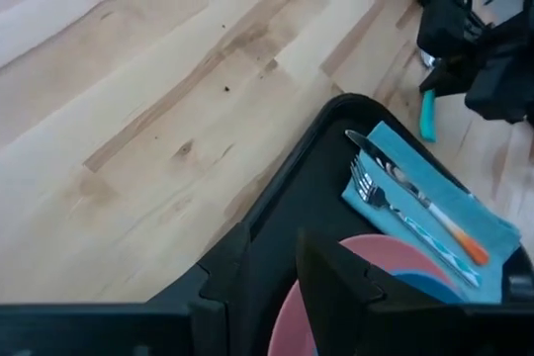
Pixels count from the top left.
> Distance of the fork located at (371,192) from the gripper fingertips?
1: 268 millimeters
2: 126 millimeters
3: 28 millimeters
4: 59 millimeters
1: 268 millimeters
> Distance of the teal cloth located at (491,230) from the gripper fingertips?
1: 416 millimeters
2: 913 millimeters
1: 416 millimeters
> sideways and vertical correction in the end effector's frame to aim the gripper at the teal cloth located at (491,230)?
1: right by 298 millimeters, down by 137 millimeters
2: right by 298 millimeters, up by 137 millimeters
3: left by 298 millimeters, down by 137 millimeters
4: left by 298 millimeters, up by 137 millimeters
1: right by 298 millimeters, down by 137 millimeters
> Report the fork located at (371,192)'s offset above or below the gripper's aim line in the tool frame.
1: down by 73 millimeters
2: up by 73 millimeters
1: down by 73 millimeters
